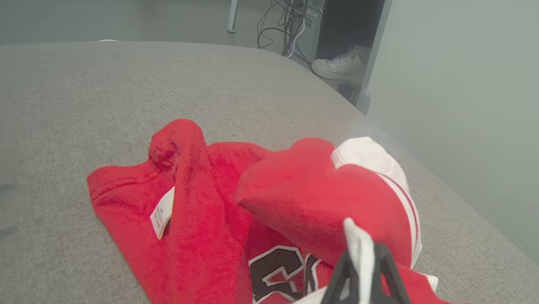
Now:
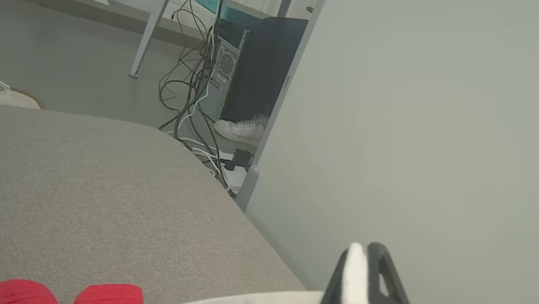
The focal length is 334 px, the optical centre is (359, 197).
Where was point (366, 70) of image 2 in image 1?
out of view
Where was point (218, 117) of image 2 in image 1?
[314, 56]
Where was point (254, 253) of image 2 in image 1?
[400, 155]
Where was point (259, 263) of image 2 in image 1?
[409, 164]
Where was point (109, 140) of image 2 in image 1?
[236, 60]
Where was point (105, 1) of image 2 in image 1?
out of view
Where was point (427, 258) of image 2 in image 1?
out of view
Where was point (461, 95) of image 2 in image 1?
out of view
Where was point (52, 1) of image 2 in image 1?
out of view
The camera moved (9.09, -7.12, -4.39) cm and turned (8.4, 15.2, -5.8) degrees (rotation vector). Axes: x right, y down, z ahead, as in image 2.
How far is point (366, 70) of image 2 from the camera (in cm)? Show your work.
Same point in image 1: out of view, so can't triangulate
Depth by eye: about 68.0 cm
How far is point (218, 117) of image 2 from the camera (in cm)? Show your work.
Same point in image 1: (314, 56)
Lens distortion: small
Without the rotation = (314, 56) rotated by (-8.4, -15.2, 5.8) degrees = (236, 95)
Disparity in y = 95 - 117 = -22 px
Pixels from centre = 95 - 197 = -102 px
Depth = (focal length * move down - pixels from centre * move ahead) / disparity = (334 * (-7.12) - (-102) * (-4.39)) / (-22) = (-2378.08 - 447.78) / (-22) = -2825.86 / (-22) = 128.4 cm
